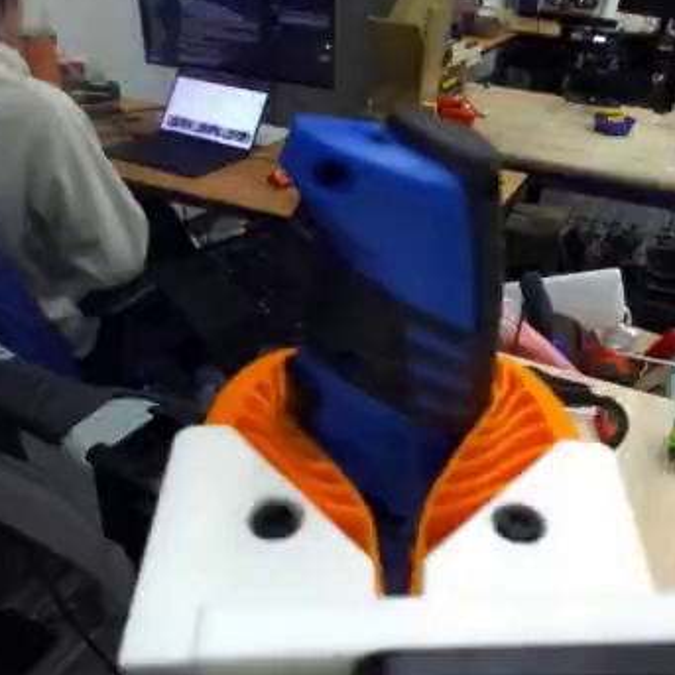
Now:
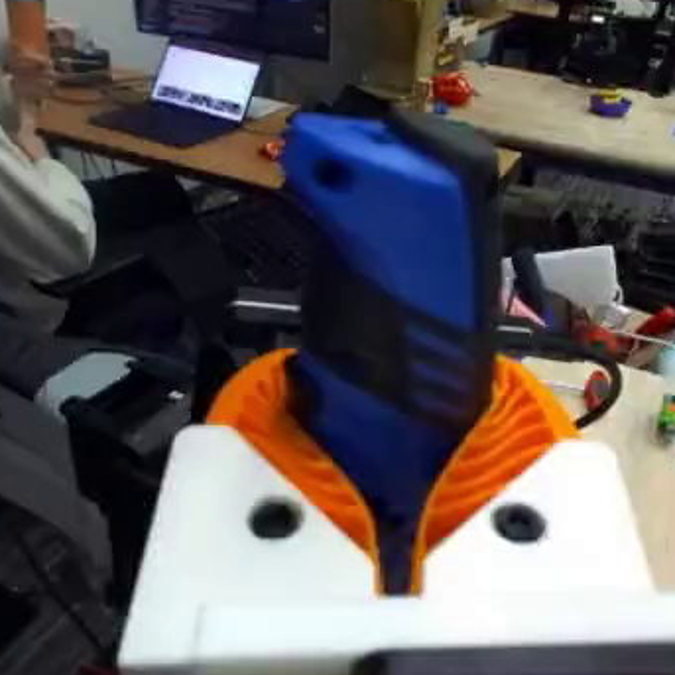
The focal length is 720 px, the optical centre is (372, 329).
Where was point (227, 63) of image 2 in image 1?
[235, 93]
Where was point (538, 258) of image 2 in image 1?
[545, 282]
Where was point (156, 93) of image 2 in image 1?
[166, 123]
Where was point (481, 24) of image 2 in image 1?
[483, 45]
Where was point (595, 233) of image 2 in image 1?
[603, 249]
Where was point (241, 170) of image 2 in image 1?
[252, 198]
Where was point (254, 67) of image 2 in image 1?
[262, 96]
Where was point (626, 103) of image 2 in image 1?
[630, 121]
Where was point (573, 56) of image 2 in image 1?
[576, 74]
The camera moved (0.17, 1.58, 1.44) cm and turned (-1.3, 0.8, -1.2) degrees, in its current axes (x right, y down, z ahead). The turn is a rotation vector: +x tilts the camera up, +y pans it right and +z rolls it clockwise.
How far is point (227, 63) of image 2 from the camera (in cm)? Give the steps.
Same point in image 1: (235, 93)
Lens distortion: small
With the camera's turn undone = (235, 93) rotated by (1.3, -0.8, 1.2) degrees = (229, 71)
Shift in y = 71 - 63 = 8 px, too small to triangulate
Estimated depth ~ 182.7 cm
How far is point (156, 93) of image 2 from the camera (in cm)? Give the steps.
Same point in image 1: (166, 123)
Lens distortion: small
With the camera's turn undone = (166, 123) rotated by (1.3, -0.8, 1.2) degrees = (158, 100)
Shift in y = 100 - 93 = 7 px, too small to triangulate
Estimated depth ~ 190.4 cm
